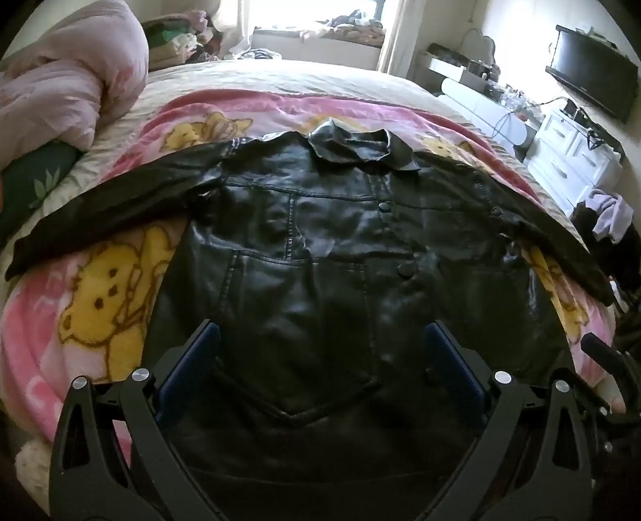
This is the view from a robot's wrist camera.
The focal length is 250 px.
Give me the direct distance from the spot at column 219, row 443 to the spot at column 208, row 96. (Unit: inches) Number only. 30.3
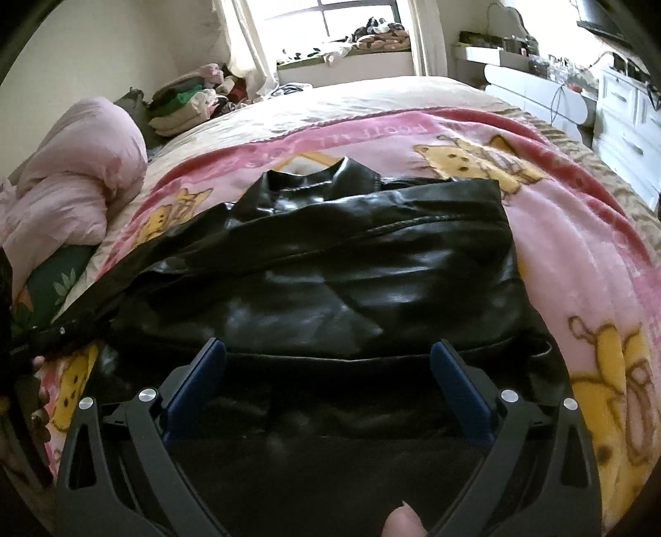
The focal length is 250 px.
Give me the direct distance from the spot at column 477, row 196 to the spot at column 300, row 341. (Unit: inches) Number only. 8.0
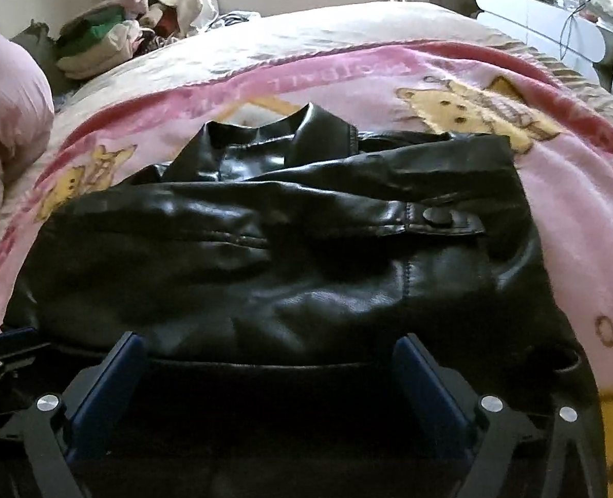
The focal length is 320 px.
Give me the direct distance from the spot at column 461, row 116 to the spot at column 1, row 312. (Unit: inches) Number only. 23.3
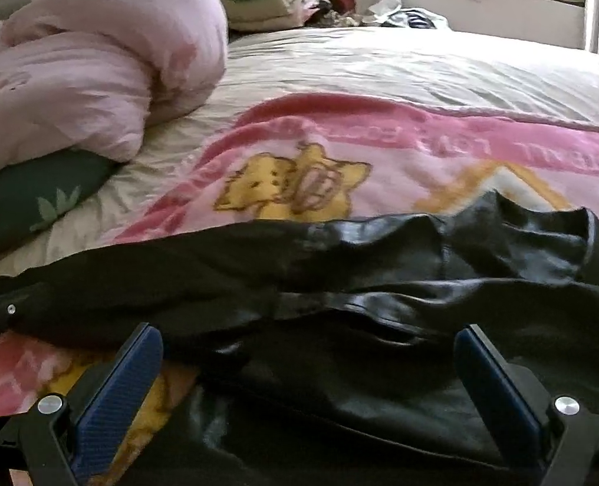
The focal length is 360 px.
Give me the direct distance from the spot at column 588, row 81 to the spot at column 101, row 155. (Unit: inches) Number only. 49.2
